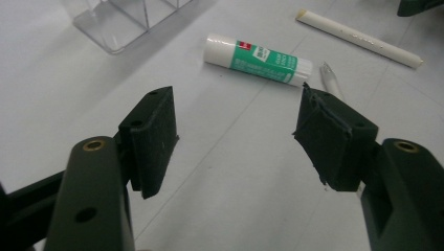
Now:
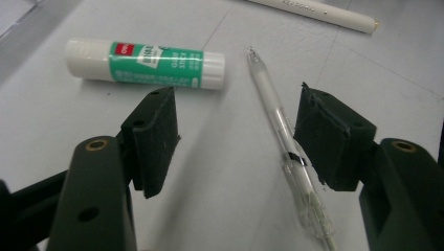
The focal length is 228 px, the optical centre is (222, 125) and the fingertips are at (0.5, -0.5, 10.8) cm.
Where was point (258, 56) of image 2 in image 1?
[330, 69]
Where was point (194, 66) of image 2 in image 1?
[291, 65]
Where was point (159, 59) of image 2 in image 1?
[268, 56]
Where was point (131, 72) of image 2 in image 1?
[246, 62]
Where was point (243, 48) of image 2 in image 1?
[317, 62]
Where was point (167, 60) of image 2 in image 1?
[273, 57]
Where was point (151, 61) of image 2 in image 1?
[262, 56]
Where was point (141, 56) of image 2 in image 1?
[256, 52]
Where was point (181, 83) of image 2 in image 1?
[277, 76]
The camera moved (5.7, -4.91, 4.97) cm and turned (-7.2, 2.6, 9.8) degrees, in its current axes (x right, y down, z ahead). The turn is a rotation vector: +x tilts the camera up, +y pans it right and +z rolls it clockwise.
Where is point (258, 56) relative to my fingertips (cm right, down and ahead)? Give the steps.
In image 1: (330, 69)
Lens distortion: small
With the camera's turn undone = (330, 69) rotated by (7.2, -2.6, -9.8) degrees = (308, 22)
Parallax in x = 308 - 258 = 50 px
Pixels from centre = 308 - 222 = 86 px
Depth = (focal length * move right - pixels from centre * move ahead) / parallax = (228 * 5.7 - 86 * 4.97) / 50 = (1299.6 - 427.42) / 50 = 872.18 / 50 = 17.4 cm
Right of the camera = (x - centre x) * depth / focal length = (258 - 222) * 17.4 / 228 = 2.7 cm
Down from the camera = (y - centre y) * depth / focal length = (56 - 125) * 17.4 / 228 = -5.3 cm
From the fingertips = (right, down, depth) - fingertips = (2.7, -5.3, 17.4) - (0.5, -0.5, 10.8) = (2.2, -4.8, 6.6) cm
If I closed now, would that point be between the fingertips? no
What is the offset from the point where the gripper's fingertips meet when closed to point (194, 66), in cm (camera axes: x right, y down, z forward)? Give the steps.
In image 1: (291, 65)
Lens distortion: small
With the camera's turn undone = (291, 65) rotated by (7.2, -2.6, -9.8) degrees = (269, 24)
Parallax in x = 269 - 194 = 75 px
Pixels from centre = 269 - 222 = 47 px
Depth = (focal length * move right - pixels from centre * move ahead) / parallax = (228 * 5.7 - 47 * 4.97) / 75 = (1299.6 - 233.59) / 75 = 1066.01 / 75 = 14.2 cm
Right of the camera = (x - centre x) * depth / focal length = (194 - 222) * 14.2 / 228 = -1.7 cm
Down from the camera = (y - centre y) * depth / focal length = (66 - 125) * 14.2 / 228 = -3.7 cm
From the fingertips = (right, down, depth) - fingertips = (-1.7, -3.7, 14.2) - (0.5, -0.5, 10.8) = (-2.2, -3.2, 3.4) cm
If I closed now, would that point be between the fingertips? no
